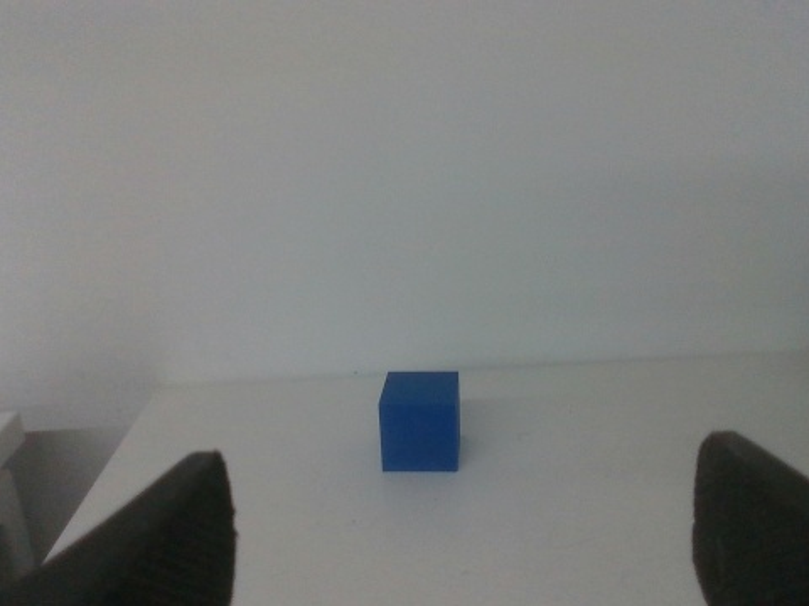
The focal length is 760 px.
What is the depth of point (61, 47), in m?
0.569
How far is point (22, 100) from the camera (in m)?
0.580
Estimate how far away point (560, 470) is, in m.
0.512
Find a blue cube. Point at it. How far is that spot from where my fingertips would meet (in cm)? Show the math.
Where the fingertips would meet: at (469, 501), depth: about 11.9 cm
Blue cube: at (420, 394), depth: about 50.8 cm
Ahead = object depth - fingertip depth = 50.8 - 11.9 = 38.9 cm
Right of the fingertips: about -2.0 cm
Down from the fingertips: about 3.0 cm
Total distance = sqrt(ahead^2 + right^2 + down^2) = sqrt(38.9^2 + (-2.0)^2 + 3.0^2) = 39.1 cm
